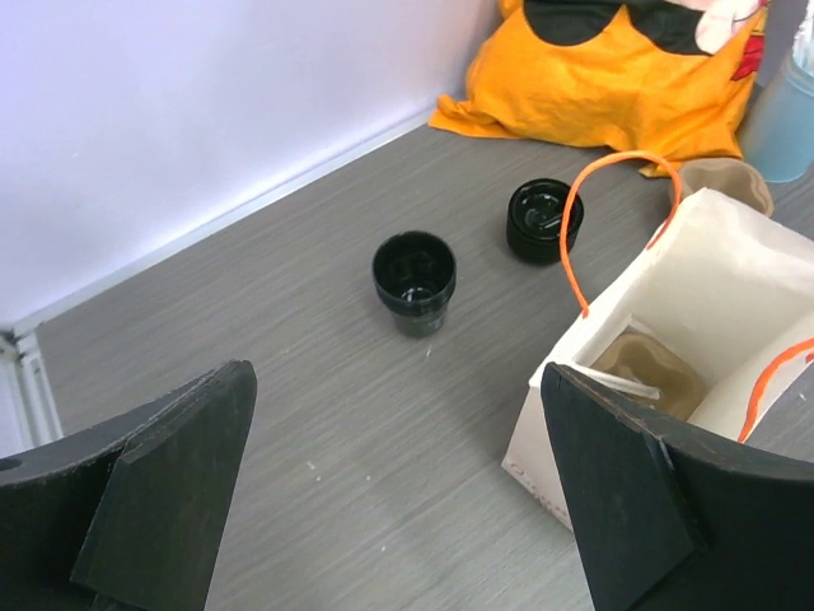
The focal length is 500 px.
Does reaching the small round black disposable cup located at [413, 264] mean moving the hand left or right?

Right

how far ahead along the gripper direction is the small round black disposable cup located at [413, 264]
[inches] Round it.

13 inches

